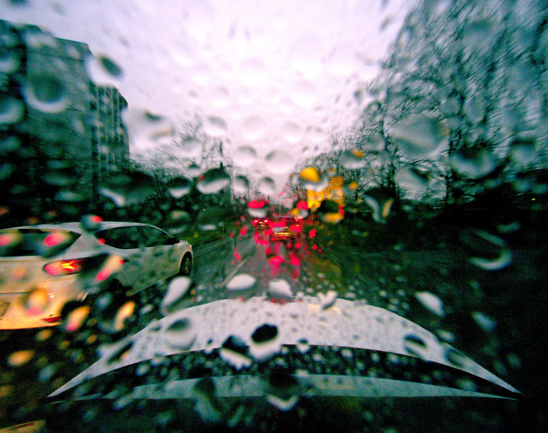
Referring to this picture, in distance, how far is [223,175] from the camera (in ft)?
64.6

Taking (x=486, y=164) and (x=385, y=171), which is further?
(x=385, y=171)

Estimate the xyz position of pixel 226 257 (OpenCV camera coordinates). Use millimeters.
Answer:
(-1831, 1549, 8140)

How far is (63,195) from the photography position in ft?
104

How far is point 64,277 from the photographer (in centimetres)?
247

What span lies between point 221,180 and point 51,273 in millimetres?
17816

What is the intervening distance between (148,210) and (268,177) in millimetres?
36906

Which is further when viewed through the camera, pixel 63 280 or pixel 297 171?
pixel 297 171

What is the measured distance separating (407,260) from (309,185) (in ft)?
49.0

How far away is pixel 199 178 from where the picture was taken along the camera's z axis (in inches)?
564

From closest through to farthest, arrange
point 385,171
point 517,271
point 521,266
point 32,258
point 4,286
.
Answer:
1. point 4,286
2. point 32,258
3. point 517,271
4. point 521,266
5. point 385,171

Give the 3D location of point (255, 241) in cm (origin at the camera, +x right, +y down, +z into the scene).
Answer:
(-102, 137, 1157)

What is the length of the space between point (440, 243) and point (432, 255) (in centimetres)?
281

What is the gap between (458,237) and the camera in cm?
987

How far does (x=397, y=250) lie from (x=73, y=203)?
40353 mm

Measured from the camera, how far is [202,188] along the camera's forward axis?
3615cm

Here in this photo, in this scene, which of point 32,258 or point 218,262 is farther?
point 218,262

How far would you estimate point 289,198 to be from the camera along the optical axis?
21049 mm

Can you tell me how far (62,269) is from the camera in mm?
2482

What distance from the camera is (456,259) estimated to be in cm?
614

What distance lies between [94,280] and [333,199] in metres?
19.6

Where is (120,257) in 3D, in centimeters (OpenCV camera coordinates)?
(-241, 64, 334)

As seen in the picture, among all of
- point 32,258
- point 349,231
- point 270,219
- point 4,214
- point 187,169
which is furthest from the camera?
point 4,214
